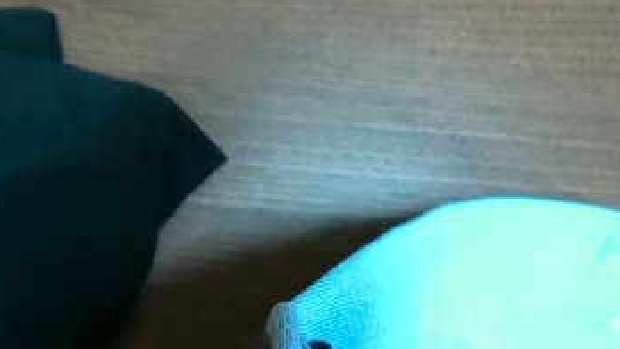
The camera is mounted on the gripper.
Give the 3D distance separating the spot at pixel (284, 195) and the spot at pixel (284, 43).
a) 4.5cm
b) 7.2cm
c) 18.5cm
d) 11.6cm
b) 7.2cm
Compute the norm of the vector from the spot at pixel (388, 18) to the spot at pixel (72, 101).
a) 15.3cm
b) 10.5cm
a) 15.3cm
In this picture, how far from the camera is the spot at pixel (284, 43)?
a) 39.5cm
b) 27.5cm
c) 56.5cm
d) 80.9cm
b) 27.5cm
